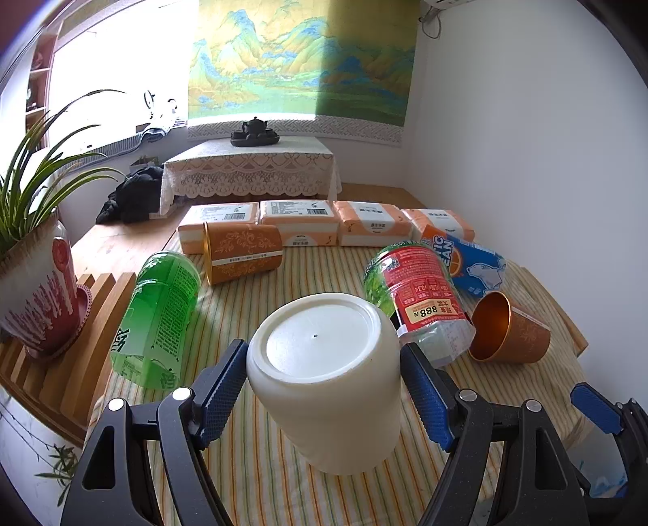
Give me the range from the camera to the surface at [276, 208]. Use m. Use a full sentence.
In camera coordinates, the surface at [276, 208] has a depth of 0.348 meters.
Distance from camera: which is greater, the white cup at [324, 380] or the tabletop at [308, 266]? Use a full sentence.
Of the white cup at [324, 380] and the tabletop at [308, 266], the more remote from the camera is the tabletop.
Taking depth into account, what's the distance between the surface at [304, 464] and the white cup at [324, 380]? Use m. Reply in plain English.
Straight-line distance, the surface at [304, 464] to the white cup at [324, 380]: 0.111 meters.
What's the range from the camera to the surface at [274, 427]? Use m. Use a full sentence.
The camera is separated from the surface at [274, 427] by 0.159 meters.
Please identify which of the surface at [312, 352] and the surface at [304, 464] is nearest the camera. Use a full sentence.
Of the surface at [312, 352] and the surface at [304, 464], the camera is closer to the surface at [312, 352].
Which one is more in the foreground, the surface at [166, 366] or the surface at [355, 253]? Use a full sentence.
The surface at [166, 366] and the surface at [355, 253] differ in depth, and the closer of them is the surface at [166, 366].
